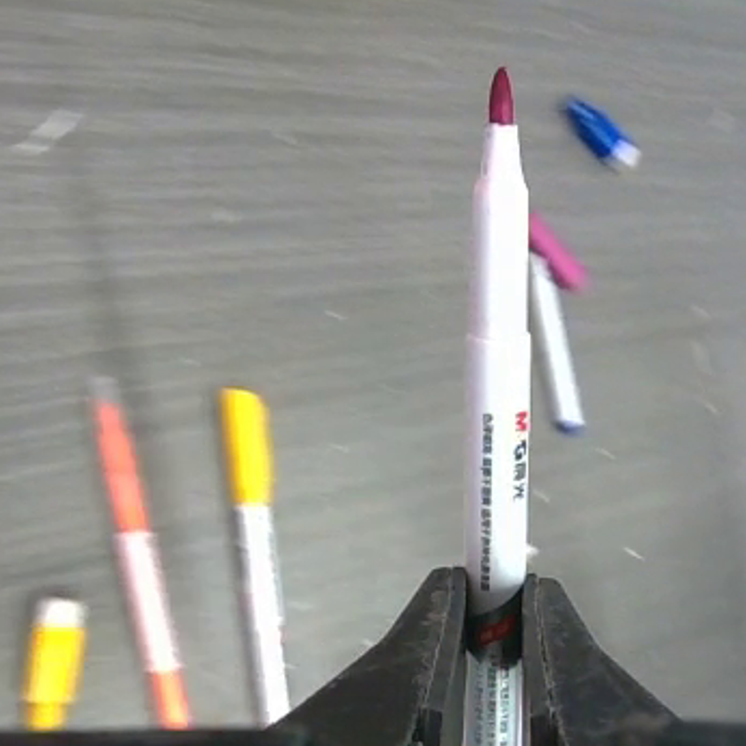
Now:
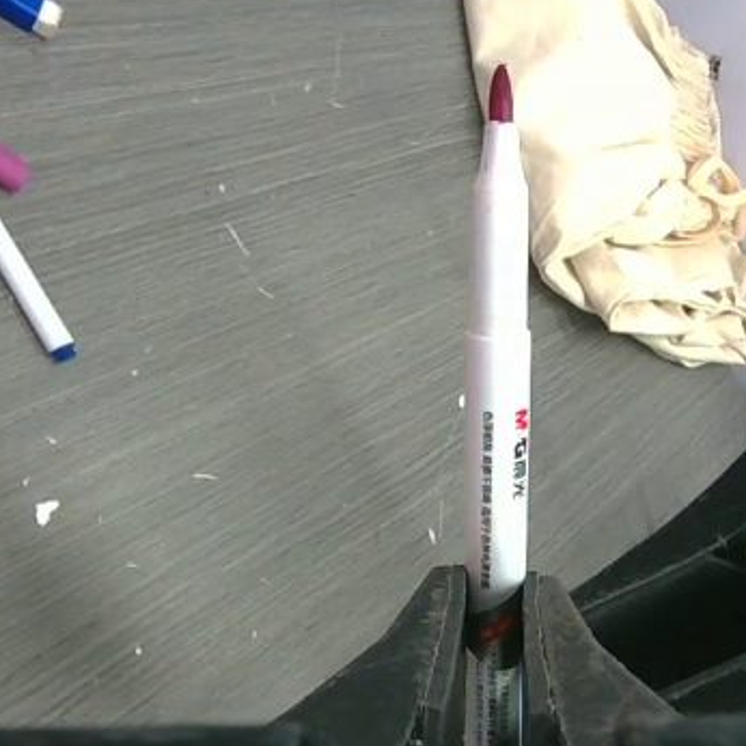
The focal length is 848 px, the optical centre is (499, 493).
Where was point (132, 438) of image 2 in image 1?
[593, 507]
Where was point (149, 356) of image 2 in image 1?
[620, 442]
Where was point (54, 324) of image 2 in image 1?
[570, 403]
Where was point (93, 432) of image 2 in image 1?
[570, 495]
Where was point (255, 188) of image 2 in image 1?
[723, 316]
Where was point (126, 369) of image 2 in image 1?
[602, 449]
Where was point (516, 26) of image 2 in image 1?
out of view
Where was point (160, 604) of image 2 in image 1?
hidden
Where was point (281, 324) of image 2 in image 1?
[715, 436]
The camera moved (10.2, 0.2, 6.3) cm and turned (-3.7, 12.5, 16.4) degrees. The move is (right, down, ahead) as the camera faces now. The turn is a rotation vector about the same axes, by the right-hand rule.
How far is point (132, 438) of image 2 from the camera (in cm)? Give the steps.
Same point in image 1: (593, 507)
Lens distortion: small
Without the rotation = (593, 507) rotated by (3.7, -12.5, -16.4) degrees = (402, 452)
Parallax in x = 402 - 132 = 270 px
Pixels from centre = 402 - 499 = -97 px
Depth = (focal length · move right - pixels from centre · move ahead) / parallax = (848 · 10.2 - (-97) · 6.3) / 270 = (8649.6 - (-611.1)) / 270 = 9260.7 / 270 = 34.3 cm
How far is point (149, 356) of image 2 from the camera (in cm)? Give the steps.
Same point in image 1: (620, 442)
Lens distortion: small
Without the rotation = (620, 442) rotated by (3.7, -12.5, -16.4) degrees = (409, 382)
Parallax in x = 409 - 149 = 260 px
Pixels from centre = 409 - 499 = -90 px
Depth = (focal length · move right - pixels from centre · move ahead) / parallax = (848 · 10.2 - (-90) · 6.3) / 260 = (8649.6 - (-567)) / 260 = 9216.6 / 260 = 35.4 cm
